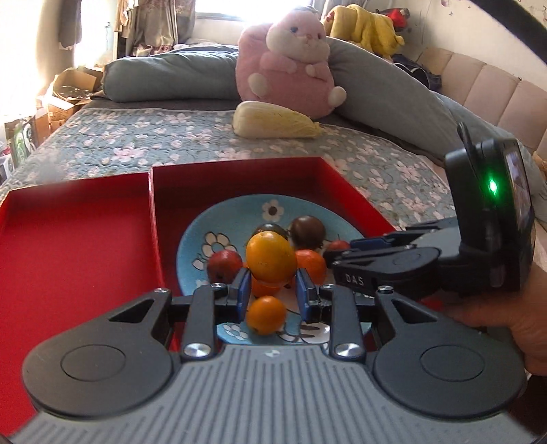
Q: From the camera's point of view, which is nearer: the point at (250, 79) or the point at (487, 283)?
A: The point at (487, 283) is nearer.
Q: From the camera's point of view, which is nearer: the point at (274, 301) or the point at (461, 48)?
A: The point at (274, 301) is nearer.
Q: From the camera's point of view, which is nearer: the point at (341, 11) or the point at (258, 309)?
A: The point at (258, 309) is nearer.
